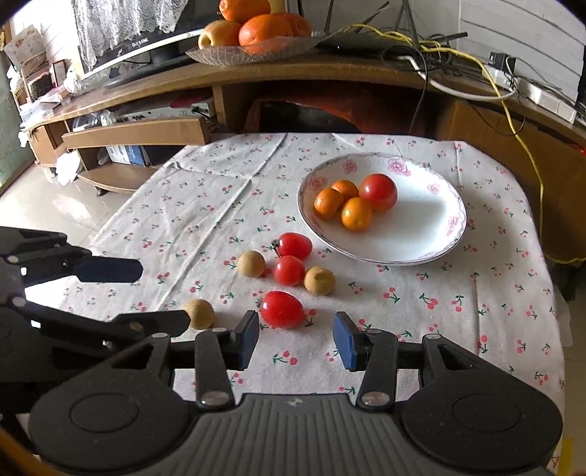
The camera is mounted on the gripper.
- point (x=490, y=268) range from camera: 23 cm
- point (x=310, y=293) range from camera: 23 cm
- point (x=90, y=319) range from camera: 10 cm
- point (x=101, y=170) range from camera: 73 cm
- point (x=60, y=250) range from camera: 13 cm
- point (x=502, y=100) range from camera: 26 cm
